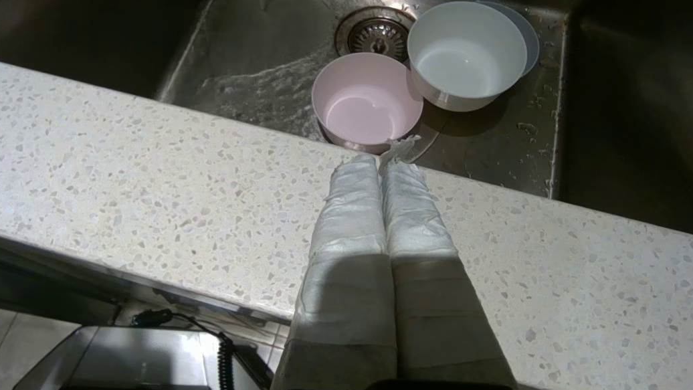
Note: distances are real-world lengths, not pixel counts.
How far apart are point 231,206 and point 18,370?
3.263 ft

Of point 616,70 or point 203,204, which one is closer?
point 203,204

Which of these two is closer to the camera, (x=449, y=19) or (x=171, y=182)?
(x=171, y=182)

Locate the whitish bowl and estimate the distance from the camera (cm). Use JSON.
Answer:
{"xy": [465, 55], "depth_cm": 47.0}

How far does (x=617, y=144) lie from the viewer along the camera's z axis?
1.246ft

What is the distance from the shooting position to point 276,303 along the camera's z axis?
0.673ft

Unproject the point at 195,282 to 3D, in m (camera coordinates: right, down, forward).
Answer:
(-0.074, 0.043, 0.209)

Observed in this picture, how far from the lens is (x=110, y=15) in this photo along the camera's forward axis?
39.8 cm

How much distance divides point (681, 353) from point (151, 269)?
257 millimetres

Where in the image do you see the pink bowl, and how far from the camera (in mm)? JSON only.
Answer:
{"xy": [367, 98], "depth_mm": 497}

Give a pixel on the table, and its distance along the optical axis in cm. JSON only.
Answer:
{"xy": [106, 163], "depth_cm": 23.2}

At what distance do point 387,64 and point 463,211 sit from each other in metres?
0.29

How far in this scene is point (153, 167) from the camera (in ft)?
0.76

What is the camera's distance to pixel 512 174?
471 mm

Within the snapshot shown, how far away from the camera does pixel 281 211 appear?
0.23 metres

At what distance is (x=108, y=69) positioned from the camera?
0.41 m

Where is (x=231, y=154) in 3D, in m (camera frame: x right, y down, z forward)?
(-0.063, -0.022, 0.237)

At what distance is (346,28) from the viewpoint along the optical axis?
1.779ft

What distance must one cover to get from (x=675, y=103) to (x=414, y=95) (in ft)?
0.75
